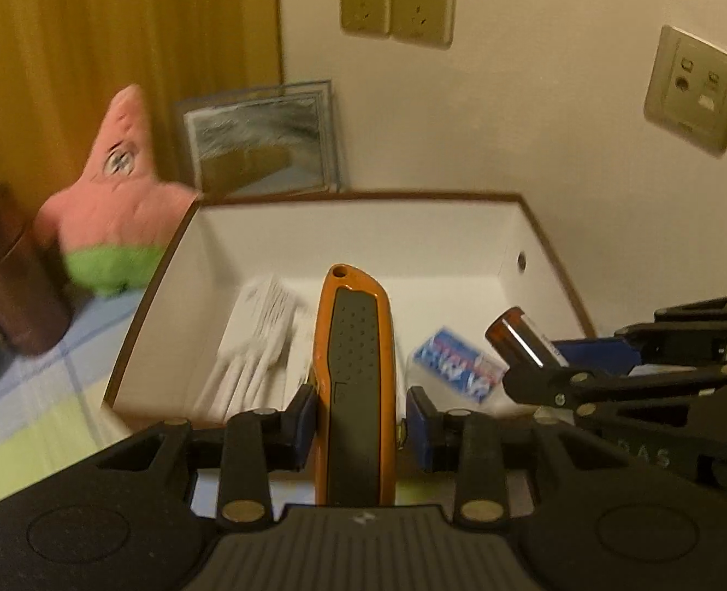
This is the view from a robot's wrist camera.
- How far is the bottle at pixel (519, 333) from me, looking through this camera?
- approx. 18.2 cm
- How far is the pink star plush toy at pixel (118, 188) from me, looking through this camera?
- approx. 38.2 cm
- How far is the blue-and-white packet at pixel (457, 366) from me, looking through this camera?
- approx. 34.2 cm
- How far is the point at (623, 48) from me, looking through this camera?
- approx. 24.6 cm
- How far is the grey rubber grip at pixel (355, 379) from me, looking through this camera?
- approx. 15.0 cm
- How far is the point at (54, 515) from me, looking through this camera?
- approx. 4.7 cm
